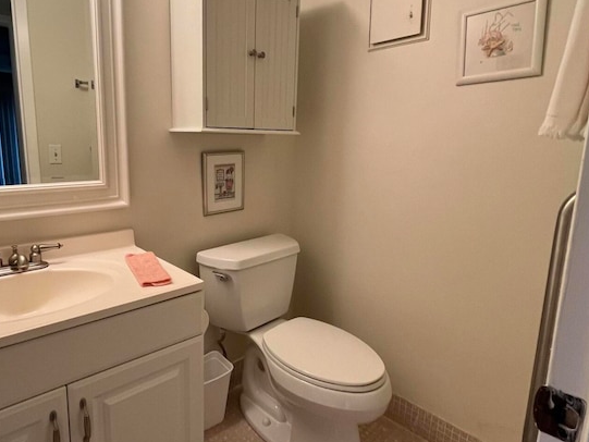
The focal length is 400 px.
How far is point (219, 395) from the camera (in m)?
1.68
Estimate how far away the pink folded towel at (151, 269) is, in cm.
122.4
